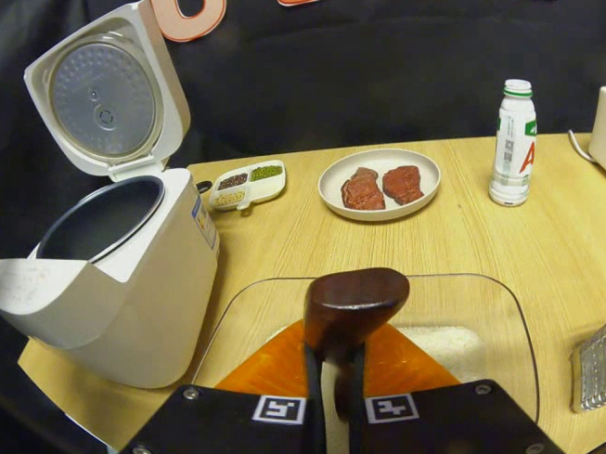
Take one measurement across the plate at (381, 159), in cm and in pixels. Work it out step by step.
Actual span ~ 20.7 cm
Edges: (319, 190), (438, 179)
Span in pixels = sqrt((438 - 319)**2 + (190 - 179)**2) = 120 px
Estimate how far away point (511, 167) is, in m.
0.365
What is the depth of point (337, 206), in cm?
45.3
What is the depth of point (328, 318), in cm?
8.2
